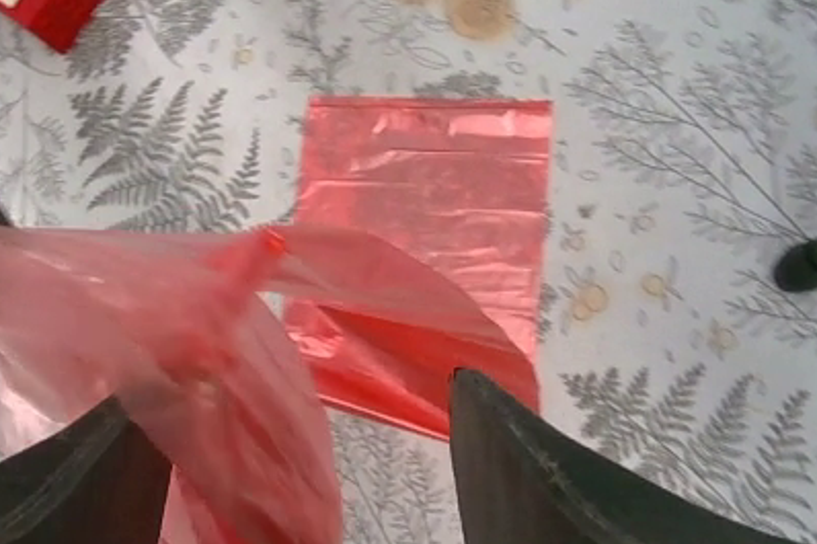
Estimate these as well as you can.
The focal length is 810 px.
Which vertical edge of the frame is the closest one to the crinkled bag at (x=56, y=321), right or left? Left.
To find the black tripod at (x=813, y=263) in a copy of this photo flipped top-to-bottom, should you look on the right or left? Right.
